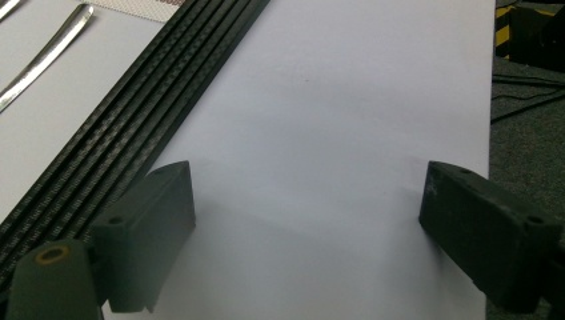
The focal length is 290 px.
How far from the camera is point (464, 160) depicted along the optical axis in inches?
4.44

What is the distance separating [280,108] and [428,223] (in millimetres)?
71

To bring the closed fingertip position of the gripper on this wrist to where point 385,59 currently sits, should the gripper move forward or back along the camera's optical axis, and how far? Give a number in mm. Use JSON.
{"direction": "forward", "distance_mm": 26}

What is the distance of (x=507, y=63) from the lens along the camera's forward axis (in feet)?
3.20

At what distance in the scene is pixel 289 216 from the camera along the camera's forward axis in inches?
4.03

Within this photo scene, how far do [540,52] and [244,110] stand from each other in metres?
1.31

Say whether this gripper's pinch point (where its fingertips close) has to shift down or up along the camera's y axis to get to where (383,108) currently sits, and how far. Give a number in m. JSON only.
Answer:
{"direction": "up", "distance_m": 0.028}

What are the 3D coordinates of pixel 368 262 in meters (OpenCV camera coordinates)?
(0.029, 0.034, 0.095)

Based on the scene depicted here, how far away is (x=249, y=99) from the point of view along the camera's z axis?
12.6 cm

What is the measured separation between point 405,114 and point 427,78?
0.03m

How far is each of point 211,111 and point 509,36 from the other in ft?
4.28

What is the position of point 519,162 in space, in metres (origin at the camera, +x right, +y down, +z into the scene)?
(0.651, 0.009, 0.788)

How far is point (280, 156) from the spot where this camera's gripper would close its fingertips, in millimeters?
12

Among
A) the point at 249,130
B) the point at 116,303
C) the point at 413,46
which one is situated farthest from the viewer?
the point at 413,46

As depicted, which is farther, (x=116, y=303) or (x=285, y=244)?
(x=285, y=244)

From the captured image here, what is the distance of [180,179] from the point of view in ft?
0.27

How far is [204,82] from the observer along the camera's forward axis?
0.13 metres

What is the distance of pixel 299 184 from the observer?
0.354 feet

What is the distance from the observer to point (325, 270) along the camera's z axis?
9.4 centimetres

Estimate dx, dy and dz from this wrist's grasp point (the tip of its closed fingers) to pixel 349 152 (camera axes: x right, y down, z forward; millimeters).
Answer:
(18, -9, 2)

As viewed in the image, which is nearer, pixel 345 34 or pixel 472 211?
pixel 472 211

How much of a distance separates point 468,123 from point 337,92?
0.184 feet

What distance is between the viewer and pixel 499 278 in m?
0.06

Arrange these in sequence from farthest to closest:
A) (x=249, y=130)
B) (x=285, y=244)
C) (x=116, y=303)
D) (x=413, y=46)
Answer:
(x=413, y=46)
(x=249, y=130)
(x=285, y=244)
(x=116, y=303)

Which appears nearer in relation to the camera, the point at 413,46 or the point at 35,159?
the point at 35,159

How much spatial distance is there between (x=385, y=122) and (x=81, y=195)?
120 millimetres

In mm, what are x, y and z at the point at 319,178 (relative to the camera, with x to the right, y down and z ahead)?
(14, 7, 109)
